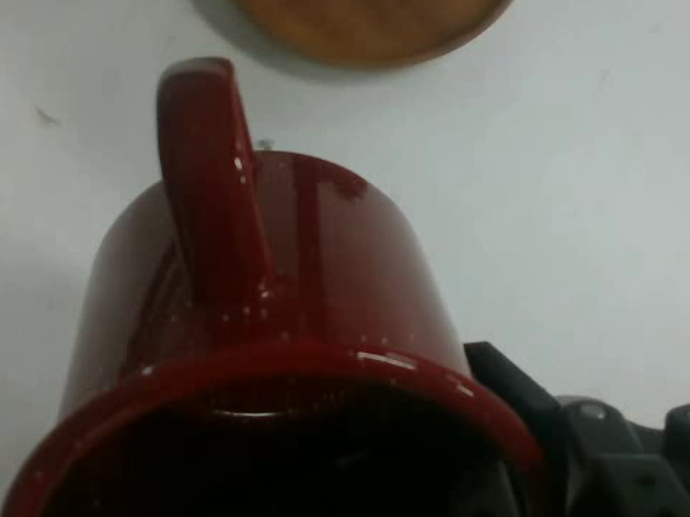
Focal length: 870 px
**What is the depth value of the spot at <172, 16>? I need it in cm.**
36.9 cm

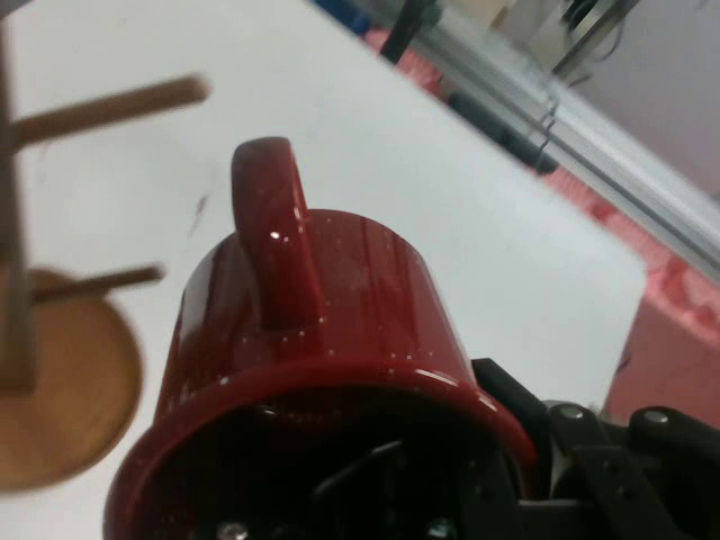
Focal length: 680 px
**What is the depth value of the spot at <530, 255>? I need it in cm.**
65.5 cm

